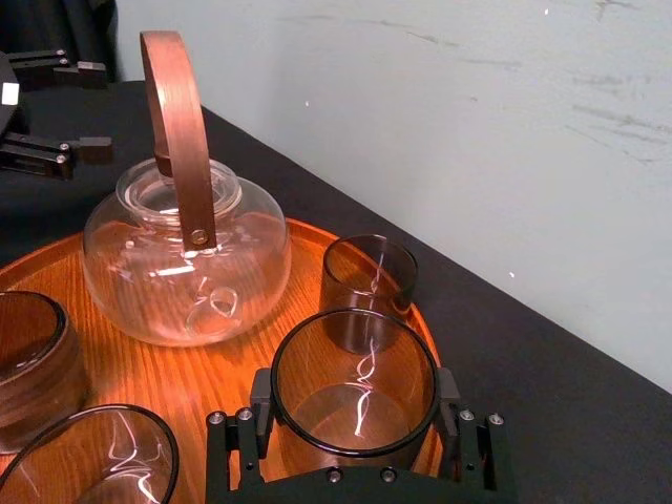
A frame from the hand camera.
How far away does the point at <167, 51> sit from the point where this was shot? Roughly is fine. 20 centimetres
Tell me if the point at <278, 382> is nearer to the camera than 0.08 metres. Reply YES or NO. NO
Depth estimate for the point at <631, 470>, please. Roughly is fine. 25 centimetres
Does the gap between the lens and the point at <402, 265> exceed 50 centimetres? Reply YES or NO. NO
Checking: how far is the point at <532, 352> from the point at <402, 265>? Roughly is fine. 12 centimetres
